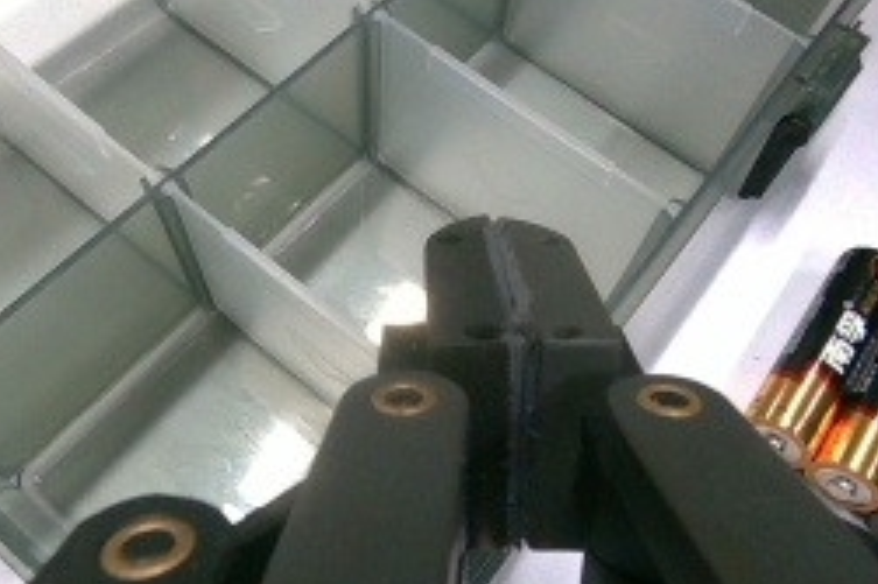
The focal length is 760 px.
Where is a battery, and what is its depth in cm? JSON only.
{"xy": [795, 403], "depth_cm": 14.0}
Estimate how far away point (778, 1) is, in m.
0.18
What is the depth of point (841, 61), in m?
0.15
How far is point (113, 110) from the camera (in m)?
0.17
